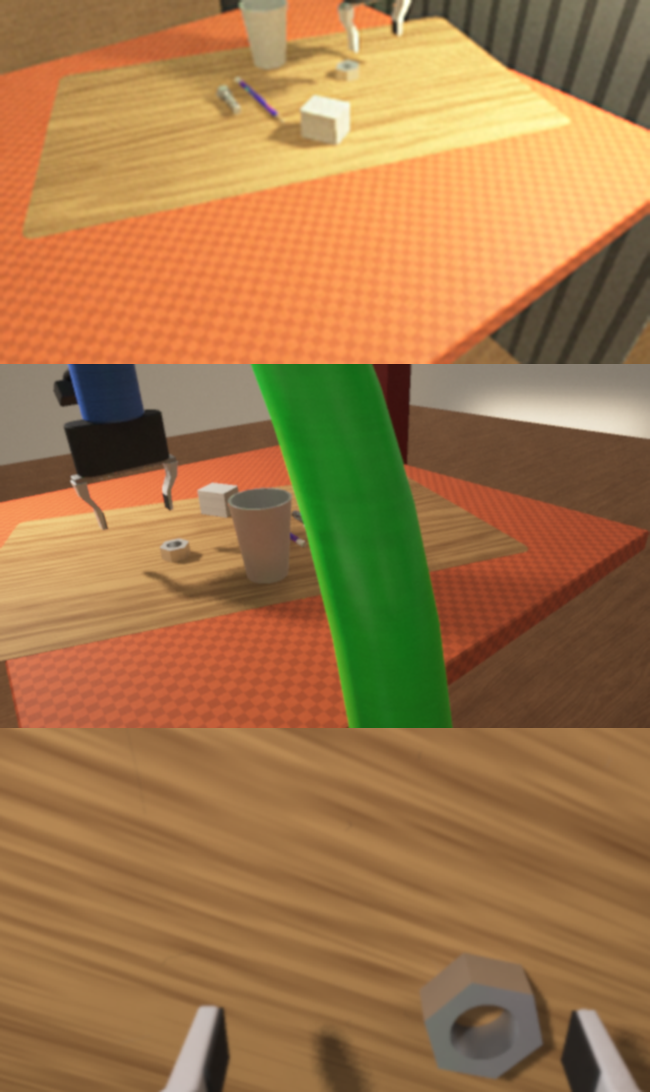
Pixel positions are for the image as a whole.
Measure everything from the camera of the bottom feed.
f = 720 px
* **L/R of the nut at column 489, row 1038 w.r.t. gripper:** right
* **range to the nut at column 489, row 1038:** 8.9in
